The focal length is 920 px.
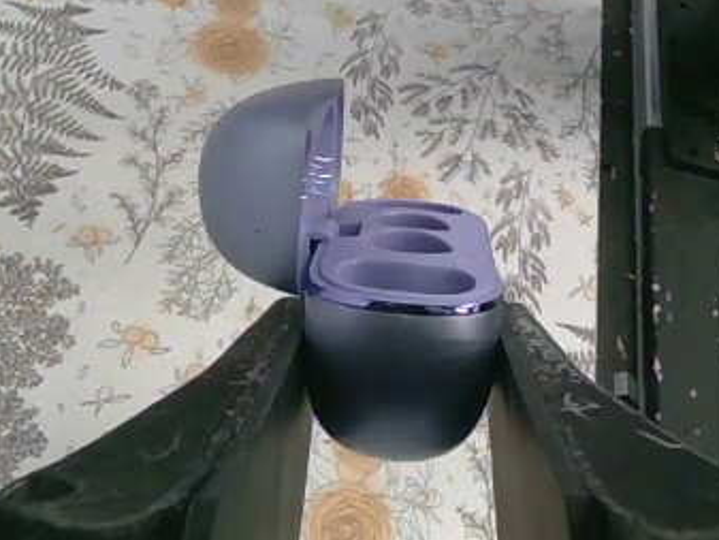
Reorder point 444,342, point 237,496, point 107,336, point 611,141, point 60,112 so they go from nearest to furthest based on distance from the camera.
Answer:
point 237,496 → point 444,342 → point 107,336 → point 60,112 → point 611,141

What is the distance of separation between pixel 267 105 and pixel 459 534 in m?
0.337

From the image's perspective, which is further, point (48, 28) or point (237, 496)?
point (48, 28)

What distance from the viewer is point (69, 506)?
0.069m

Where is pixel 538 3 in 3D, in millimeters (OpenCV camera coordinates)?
(126, -187, 626)

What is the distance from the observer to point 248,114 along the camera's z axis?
12.2 cm

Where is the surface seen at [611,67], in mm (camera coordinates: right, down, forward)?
(172, -138, 607)

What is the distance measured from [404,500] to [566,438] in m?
0.349

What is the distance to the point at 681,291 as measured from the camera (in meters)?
0.515

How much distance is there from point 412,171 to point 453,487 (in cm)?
18.5

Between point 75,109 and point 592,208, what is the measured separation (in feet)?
0.983

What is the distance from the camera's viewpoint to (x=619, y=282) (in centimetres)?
51.7

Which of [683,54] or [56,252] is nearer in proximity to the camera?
[56,252]

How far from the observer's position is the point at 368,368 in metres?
0.120

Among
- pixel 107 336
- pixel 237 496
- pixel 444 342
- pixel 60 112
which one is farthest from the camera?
pixel 60 112

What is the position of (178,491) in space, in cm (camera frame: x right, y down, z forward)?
(-1.4, 1.8, 7.5)

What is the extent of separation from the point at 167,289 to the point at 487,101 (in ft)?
0.769

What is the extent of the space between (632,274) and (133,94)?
30.2 centimetres

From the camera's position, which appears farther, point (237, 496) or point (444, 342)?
point (444, 342)

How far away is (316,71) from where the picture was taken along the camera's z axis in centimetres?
55.4

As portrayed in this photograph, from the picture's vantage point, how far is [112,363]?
1.431 feet

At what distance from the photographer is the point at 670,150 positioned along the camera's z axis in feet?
1.846

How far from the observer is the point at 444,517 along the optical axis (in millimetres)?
426
